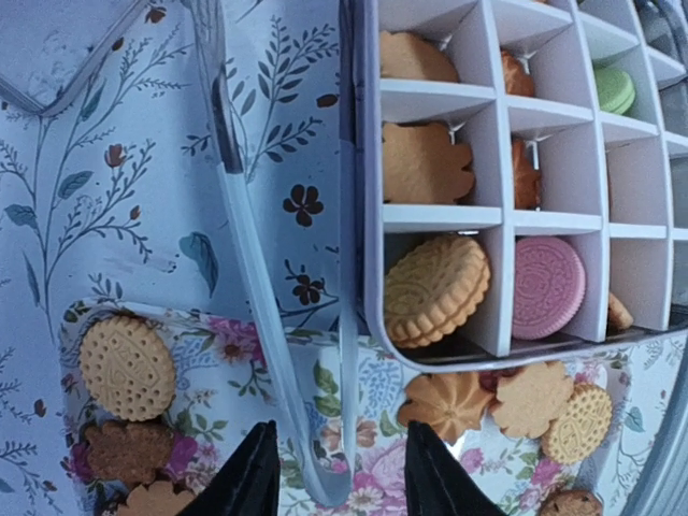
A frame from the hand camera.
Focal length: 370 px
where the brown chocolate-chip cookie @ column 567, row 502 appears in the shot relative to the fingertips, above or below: Below
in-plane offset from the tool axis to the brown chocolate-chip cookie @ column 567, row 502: Right by 134 mm, then down by 113 mm
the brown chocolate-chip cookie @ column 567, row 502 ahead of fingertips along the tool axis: 14 mm
